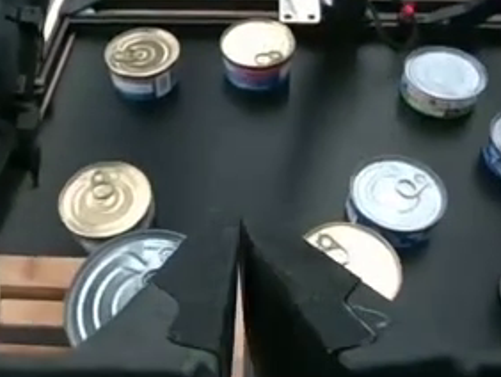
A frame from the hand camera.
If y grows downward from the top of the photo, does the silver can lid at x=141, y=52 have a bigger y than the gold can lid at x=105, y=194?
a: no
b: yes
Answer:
a
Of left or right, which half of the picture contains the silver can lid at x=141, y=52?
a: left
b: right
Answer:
a
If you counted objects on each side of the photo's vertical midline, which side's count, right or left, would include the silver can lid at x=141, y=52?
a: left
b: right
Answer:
a
